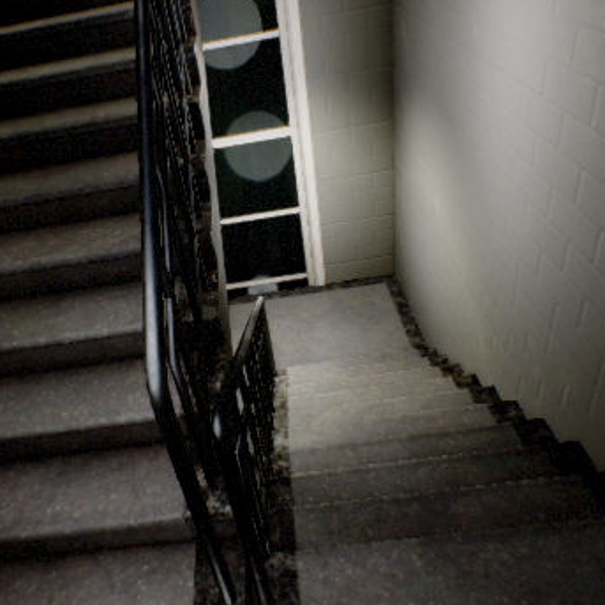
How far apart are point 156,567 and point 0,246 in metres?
1.50

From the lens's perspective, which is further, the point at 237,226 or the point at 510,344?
the point at 237,226

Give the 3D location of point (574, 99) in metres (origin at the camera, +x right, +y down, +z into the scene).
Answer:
(1.05, -0.81, 2.38)

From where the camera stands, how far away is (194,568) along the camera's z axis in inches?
72.8

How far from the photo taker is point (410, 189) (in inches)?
206

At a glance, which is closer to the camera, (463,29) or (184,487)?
(184,487)

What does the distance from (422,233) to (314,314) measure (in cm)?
154

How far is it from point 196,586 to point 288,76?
15.1 feet

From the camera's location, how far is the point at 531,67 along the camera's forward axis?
2.68 metres

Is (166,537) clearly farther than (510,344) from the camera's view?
No

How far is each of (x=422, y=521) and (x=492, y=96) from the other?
7.20 ft

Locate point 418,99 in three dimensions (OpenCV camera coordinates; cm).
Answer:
(87, -158, 452)

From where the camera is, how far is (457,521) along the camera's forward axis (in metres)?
2.32

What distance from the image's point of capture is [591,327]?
99.2 inches

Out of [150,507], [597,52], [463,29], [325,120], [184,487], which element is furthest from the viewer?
[325,120]

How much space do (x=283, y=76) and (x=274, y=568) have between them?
4.48m

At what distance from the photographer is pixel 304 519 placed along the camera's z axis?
2.36 meters

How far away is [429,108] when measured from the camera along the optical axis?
428 centimetres

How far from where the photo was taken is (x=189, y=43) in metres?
2.73

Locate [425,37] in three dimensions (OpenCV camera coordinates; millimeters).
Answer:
(840, -1872, 4113)

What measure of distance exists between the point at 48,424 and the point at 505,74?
2.68m

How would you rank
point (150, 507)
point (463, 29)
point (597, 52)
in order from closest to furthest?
point (150, 507) → point (597, 52) → point (463, 29)

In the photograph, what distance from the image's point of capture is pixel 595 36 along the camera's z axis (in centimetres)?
218
